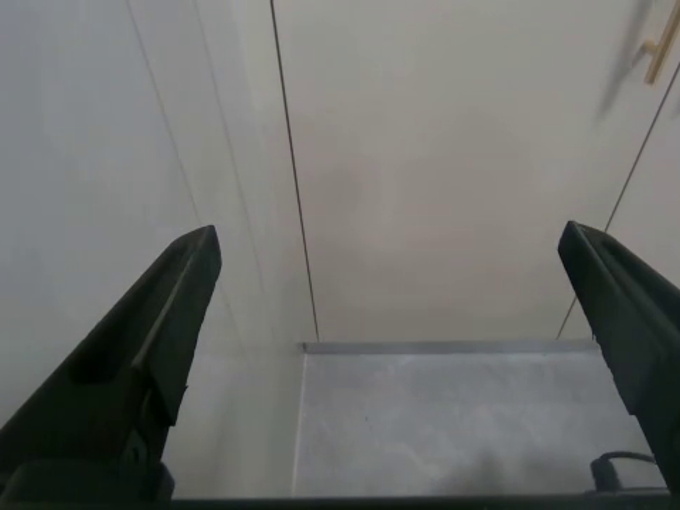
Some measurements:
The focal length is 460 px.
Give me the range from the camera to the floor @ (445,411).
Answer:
Roughly 72.8cm
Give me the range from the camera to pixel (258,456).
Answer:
Roughly 46.0cm
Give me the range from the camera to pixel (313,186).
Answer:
Roughly 50.0cm
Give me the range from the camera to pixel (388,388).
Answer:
Roughly 75.2cm
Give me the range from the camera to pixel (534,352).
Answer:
Roughly 79.1cm
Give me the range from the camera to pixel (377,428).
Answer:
Roughly 70.8cm
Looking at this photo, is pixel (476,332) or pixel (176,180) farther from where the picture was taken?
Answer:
Pixel (476,332)
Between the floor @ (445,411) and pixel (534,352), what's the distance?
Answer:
Roughly 20.0cm
